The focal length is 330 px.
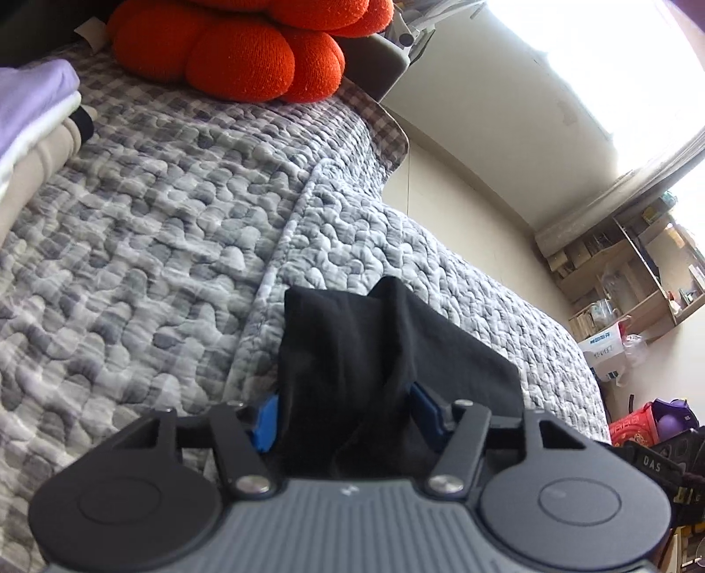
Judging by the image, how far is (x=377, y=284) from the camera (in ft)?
0.645

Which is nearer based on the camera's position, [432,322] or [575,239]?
[432,322]

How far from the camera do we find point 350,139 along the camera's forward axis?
443 mm

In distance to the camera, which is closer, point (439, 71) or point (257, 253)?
point (257, 253)

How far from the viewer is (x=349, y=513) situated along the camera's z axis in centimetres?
5.1

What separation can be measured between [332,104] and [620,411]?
2.181 metres

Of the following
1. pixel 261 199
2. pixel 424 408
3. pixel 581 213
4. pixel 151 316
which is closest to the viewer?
pixel 424 408

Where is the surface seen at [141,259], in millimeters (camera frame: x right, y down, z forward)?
(-126, -31, 169)

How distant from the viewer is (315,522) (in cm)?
4.8

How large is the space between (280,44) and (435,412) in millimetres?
399

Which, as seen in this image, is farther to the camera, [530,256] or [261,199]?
[530,256]

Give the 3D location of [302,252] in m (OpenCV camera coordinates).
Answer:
(-0.032, -0.040, 0.224)

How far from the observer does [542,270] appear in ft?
6.902

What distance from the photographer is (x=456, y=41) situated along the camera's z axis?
4.637ft

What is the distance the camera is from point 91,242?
154 mm

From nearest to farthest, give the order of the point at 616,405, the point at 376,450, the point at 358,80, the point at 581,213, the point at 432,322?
the point at 376,450, the point at 432,322, the point at 358,80, the point at 616,405, the point at 581,213

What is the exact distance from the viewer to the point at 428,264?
29.5 centimetres

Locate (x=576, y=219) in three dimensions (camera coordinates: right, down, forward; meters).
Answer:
(1.676, -0.674, 1.938)

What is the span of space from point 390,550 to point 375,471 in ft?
0.326

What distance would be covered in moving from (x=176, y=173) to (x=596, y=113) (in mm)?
2563

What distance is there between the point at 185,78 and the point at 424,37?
1240mm

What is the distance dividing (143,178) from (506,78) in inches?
87.47

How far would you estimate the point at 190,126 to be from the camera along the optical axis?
239 mm
